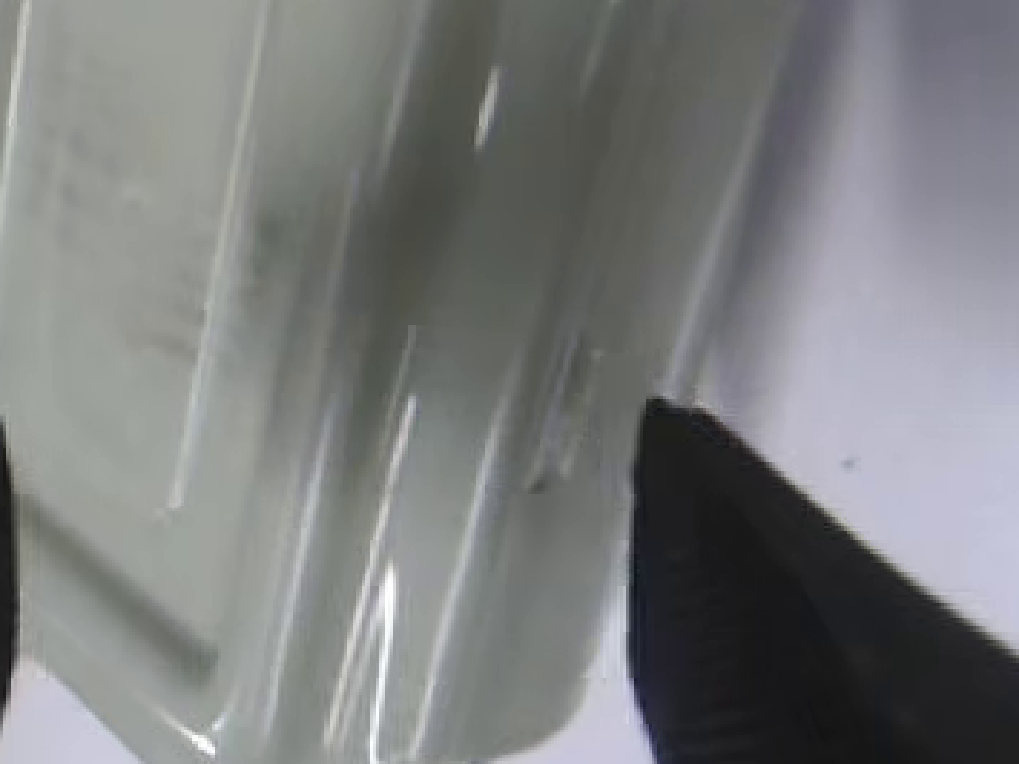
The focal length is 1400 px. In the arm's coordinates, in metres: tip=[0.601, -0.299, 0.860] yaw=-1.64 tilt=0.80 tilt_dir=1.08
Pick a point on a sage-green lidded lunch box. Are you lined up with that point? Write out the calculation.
Sage-green lidded lunch box: pixel (297, 153)
Where the gripper would land, going straight down: (465, 448)
Offset right in the picture ~ -0.018 m
Offset up in the picture ~ 0.028 m
Picture right, in the arm's axes = (cos(yaw), sin(yaw)) = (cos(-1.64), sin(-1.64)) = (-0.069, -0.998)
Picture up, in the arm's axes = (-sin(yaw), cos(yaw)) = (0.998, -0.069)
Move = offset right * picture right + offset up * picture up = -0.018 * (-0.069, -0.998) + 0.028 * (0.998, -0.069) = (0.029, 0.016) m
Goal = tip + move = (0.601, -0.299) + (0.029, 0.016) = (0.630, -0.283) m
Length of the move = sqrt(0.029**2 + 0.016**2) = 0.033 m
Lined up (within 0.02 m)? 0.033 >= 0.02, so no
